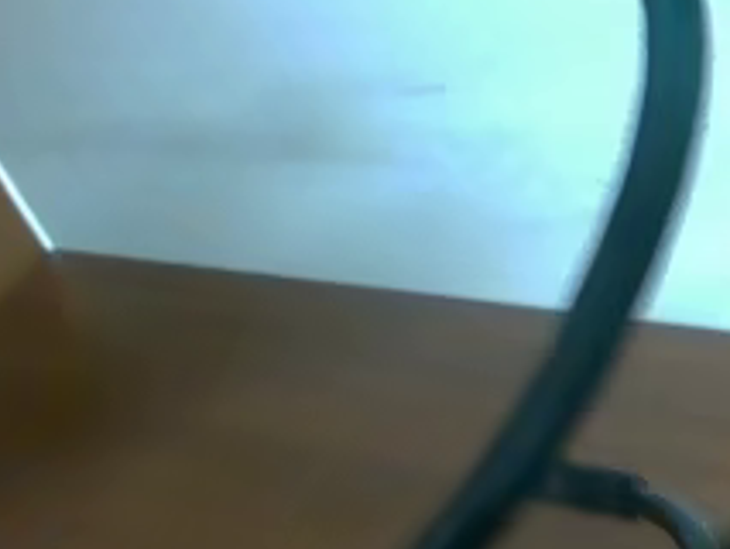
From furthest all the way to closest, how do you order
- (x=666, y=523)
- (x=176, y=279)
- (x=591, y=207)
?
(x=176, y=279) > (x=591, y=207) > (x=666, y=523)

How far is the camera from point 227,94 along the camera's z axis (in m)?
0.81

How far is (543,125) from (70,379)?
1.496ft

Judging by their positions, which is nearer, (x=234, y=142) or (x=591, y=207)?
(x=591, y=207)

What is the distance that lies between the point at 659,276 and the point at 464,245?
0.479 ft

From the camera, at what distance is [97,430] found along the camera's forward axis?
841mm

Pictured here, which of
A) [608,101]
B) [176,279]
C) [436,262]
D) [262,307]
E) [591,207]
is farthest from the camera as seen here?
[176,279]

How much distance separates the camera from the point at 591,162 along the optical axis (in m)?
0.65

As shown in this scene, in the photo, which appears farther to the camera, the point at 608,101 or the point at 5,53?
the point at 5,53

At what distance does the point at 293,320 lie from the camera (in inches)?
33.83

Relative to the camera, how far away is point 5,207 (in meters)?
1.08

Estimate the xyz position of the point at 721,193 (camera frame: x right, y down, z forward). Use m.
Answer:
(0.200, -0.045, 0.611)

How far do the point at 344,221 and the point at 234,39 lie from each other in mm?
149

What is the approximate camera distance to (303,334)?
0.84m

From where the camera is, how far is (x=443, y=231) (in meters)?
0.77

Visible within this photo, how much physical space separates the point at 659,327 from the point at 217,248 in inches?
15.66

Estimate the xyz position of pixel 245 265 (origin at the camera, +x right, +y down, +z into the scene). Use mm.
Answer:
(-96, -5, 941)

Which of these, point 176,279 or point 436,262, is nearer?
point 436,262

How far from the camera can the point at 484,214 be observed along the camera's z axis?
0.73 metres

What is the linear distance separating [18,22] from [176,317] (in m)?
0.25

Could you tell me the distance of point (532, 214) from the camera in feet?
2.32

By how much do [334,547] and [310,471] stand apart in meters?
0.07

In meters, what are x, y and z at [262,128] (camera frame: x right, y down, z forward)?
(-0.070, -0.101, 0.808)
